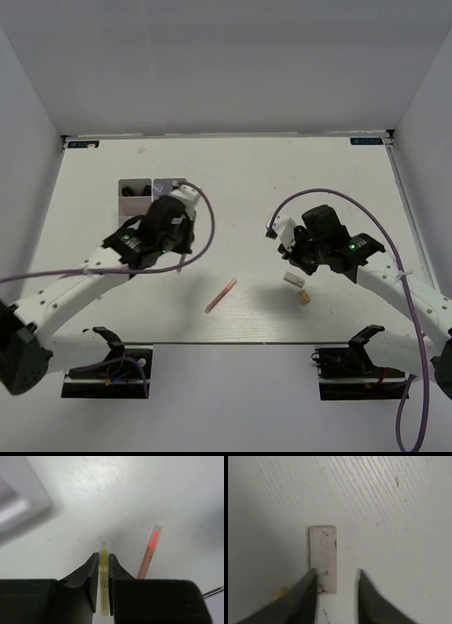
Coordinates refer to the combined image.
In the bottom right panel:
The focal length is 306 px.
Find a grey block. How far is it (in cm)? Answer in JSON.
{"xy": [323, 548], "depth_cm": 23.3}
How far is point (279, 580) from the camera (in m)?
0.244
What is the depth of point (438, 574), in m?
0.265
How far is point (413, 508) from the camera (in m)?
0.248
